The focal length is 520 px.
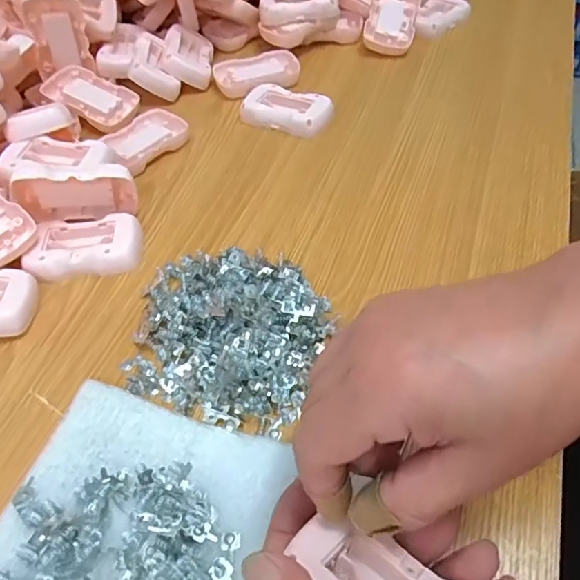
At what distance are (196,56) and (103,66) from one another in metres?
0.101

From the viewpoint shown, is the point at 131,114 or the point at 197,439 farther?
the point at 131,114

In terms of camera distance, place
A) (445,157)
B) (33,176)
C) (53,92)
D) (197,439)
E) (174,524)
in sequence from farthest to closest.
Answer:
1. (53,92)
2. (445,157)
3. (33,176)
4. (197,439)
5. (174,524)

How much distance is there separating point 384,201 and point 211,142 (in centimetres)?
18.0

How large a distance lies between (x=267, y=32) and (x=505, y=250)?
1.196 ft

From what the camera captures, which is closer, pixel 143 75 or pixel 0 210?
pixel 0 210

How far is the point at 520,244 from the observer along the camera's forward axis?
39.4 centimetres

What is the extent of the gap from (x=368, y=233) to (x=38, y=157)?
275mm

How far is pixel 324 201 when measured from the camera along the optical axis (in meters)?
0.436

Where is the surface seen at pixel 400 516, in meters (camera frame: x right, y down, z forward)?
(0.042, 0.085, 0.195)

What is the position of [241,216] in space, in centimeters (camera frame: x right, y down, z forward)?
(-4.1, -6.1, 43.3)

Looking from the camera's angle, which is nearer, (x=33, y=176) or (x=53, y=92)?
(x=33, y=176)

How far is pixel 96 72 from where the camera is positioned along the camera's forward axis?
55.0 cm

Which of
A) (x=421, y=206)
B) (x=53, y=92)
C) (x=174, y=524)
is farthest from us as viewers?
(x=53, y=92)

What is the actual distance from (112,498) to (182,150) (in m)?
0.327

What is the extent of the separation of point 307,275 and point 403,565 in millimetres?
210

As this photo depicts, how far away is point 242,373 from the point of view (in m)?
0.310

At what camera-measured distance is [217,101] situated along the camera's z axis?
53.9 centimetres

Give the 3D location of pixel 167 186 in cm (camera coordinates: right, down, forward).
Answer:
(-10.8, -9.2, 45.6)

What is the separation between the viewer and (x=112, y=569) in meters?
0.248

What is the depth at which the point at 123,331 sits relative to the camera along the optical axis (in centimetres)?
35.6

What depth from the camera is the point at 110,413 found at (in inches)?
12.01

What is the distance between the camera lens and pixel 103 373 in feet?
1.097
